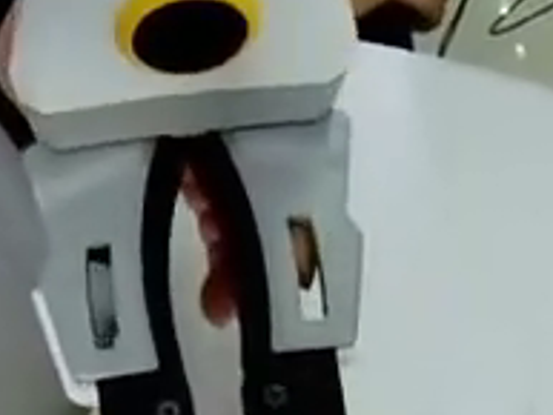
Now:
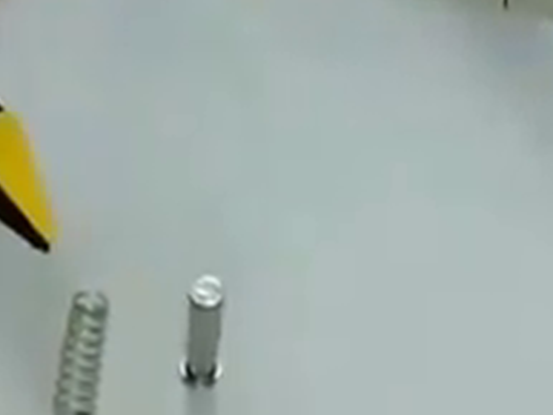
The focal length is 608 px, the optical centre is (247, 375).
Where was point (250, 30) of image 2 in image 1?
[540, 157]
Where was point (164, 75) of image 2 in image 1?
[469, 196]
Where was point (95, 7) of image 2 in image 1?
[390, 93]
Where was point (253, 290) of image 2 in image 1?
out of view
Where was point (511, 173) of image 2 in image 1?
out of view
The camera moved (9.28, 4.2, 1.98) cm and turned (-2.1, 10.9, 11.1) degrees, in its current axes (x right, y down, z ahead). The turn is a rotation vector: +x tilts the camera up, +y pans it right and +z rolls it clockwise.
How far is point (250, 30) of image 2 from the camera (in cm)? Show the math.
Same point in image 1: (540, 157)
Lens distortion: too large to triangulate
Estimated depth ≈ 36.3 cm
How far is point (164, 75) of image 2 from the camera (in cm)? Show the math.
Same point in image 1: (469, 196)
Lens distortion: too large to triangulate
Estimated depth ≈ 33.0 cm
